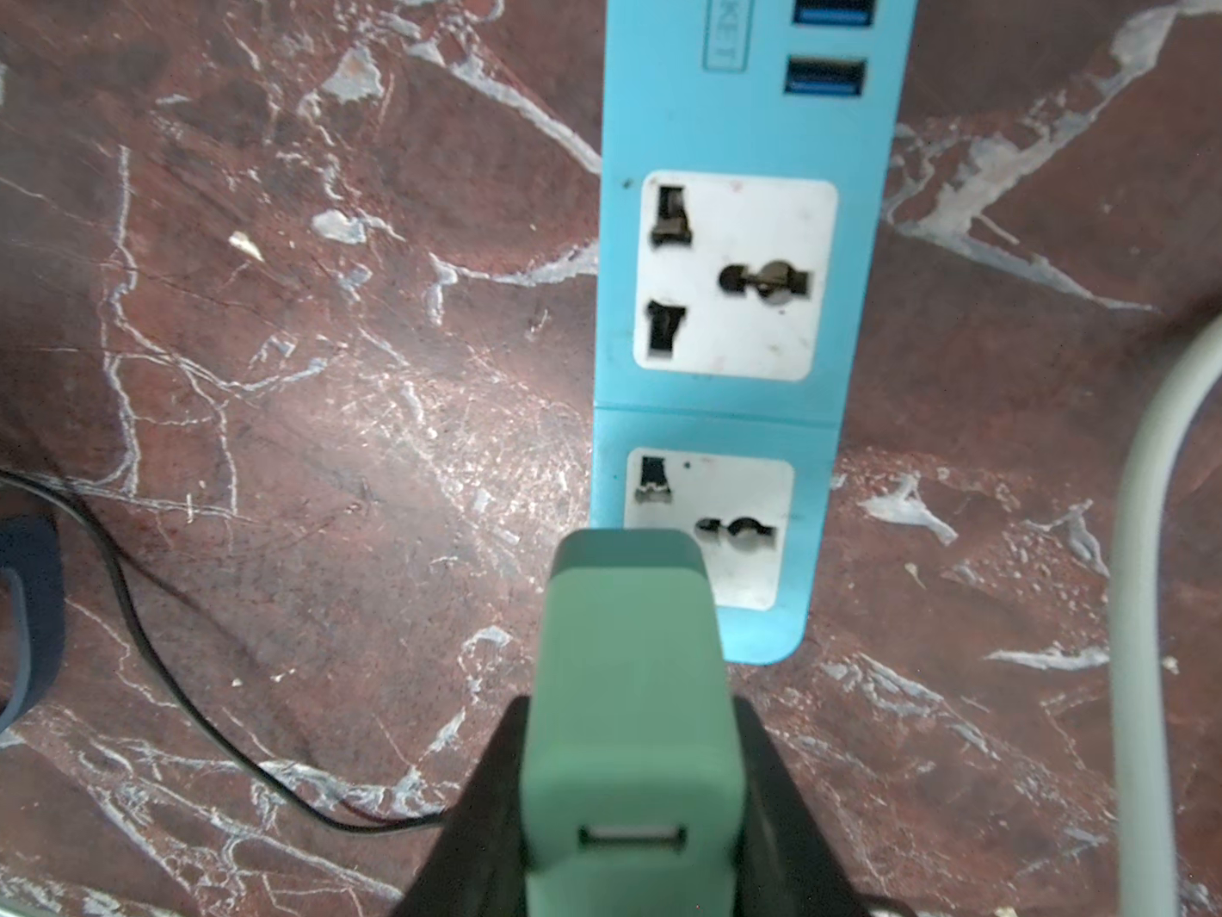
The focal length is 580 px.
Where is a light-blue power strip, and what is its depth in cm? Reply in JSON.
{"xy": [745, 128], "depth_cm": 9.9}
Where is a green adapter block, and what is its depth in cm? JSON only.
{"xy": [629, 655], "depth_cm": 7.6}
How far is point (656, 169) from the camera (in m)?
0.102
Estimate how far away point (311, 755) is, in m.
0.200
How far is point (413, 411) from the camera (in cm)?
15.5
